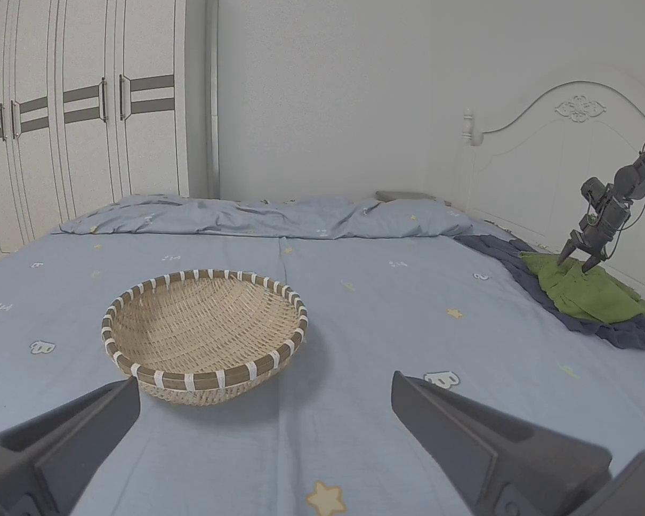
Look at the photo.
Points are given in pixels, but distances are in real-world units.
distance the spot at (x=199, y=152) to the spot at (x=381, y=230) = 1.188m
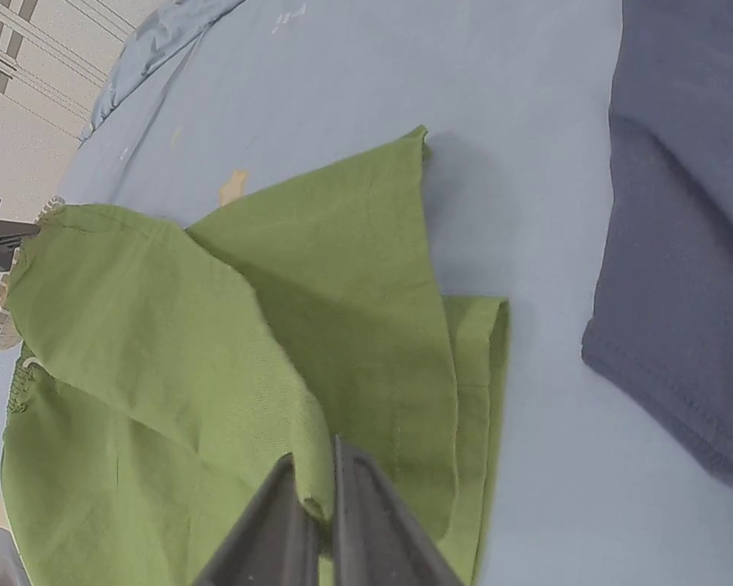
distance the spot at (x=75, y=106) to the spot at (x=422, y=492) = 2.428m
